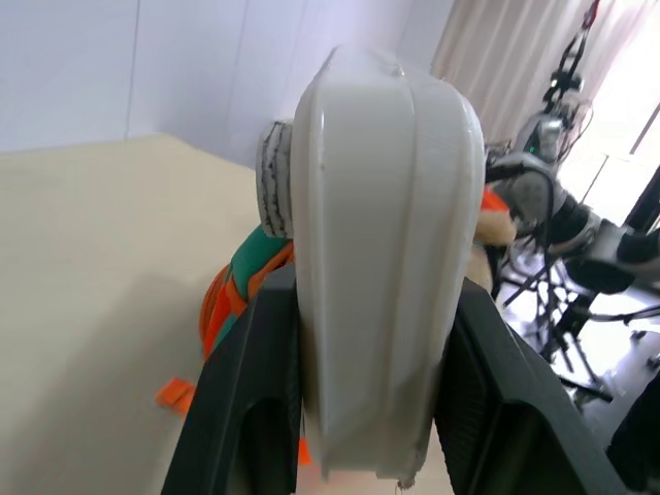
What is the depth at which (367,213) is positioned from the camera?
0.194 feet

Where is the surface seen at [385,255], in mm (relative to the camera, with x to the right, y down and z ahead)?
(8, 1, 60)

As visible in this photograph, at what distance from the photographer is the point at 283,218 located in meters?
0.072

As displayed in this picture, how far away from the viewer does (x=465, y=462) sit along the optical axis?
62 millimetres

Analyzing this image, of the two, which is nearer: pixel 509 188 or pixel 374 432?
pixel 374 432

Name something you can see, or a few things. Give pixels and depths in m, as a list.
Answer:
- box (383, 206): 0.059 m

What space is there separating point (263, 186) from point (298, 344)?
0.029 meters

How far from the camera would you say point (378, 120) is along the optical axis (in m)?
0.060

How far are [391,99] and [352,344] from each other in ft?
0.126

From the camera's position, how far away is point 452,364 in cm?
6.6

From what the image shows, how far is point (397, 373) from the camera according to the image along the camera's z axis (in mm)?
66

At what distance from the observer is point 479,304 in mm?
70

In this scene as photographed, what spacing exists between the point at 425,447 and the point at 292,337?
3.5 centimetres

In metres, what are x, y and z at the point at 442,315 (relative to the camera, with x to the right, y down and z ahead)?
(0.017, 0.010, 0.063)

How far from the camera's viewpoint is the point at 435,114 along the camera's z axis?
0.060 meters

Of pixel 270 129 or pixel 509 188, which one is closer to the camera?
pixel 270 129

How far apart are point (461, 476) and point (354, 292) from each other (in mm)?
34
